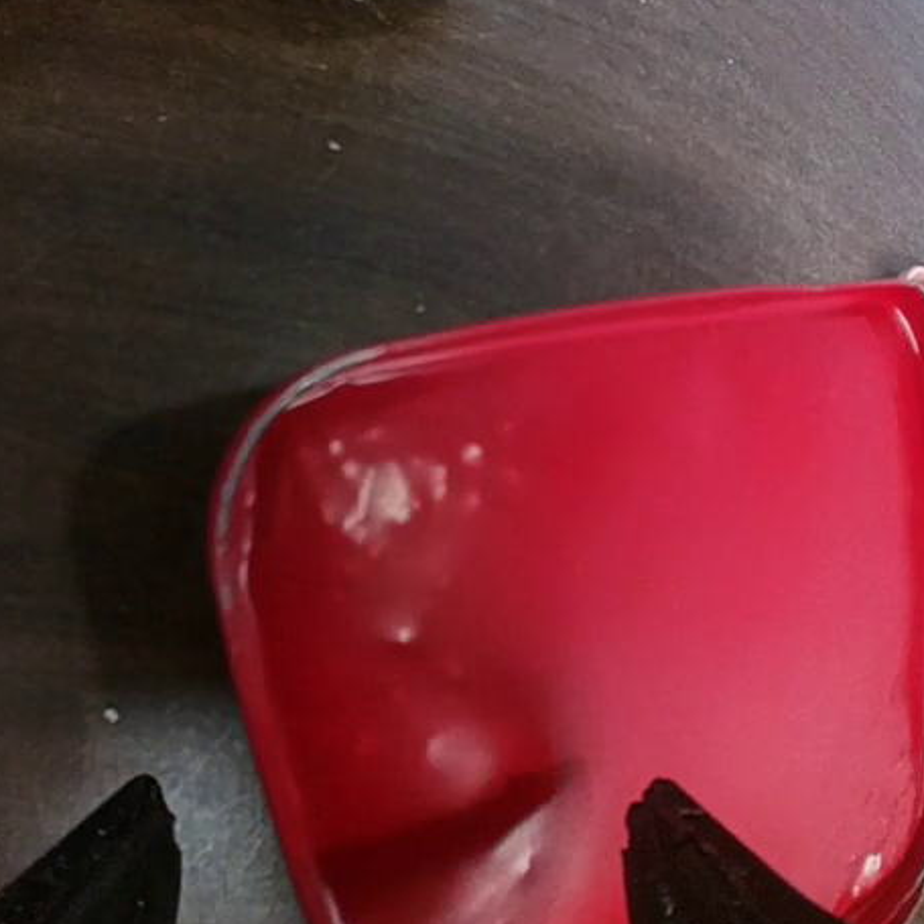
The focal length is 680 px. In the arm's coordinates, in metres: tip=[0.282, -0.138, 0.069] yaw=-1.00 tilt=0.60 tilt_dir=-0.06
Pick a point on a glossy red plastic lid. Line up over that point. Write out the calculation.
Glossy red plastic lid: pixel (551, 563)
Where the gripper would land: (384, 800)
Error right in the picture: about 0.029 m
Error up in the picture: about 0.037 m
Picture right, in the arm's axes = (cos(yaw), sin(yaw)) = (cos(-1.00), sin(-1.00)) = (0.540, -0.841)
Picture up, in the arm's axes = (-sin(yaw), cos(yaw)) = (0.841, 0.540)
Move = error right * picture right + error up * picture up = 0.029 * (0.540, -0.841) + 0.037 * (0.841, 0.540) = (0.047, -0.004) m
Goal = tip + move = (0.282, -0.138) + (0.047, -0.004) = (0.329, -0.142) m
Distance to move = sqrt(0.047^2 + (-0.004)^2) = 0.047 m
Already lined up (within 0.02 m)? 0.047 >= 0.02, so no
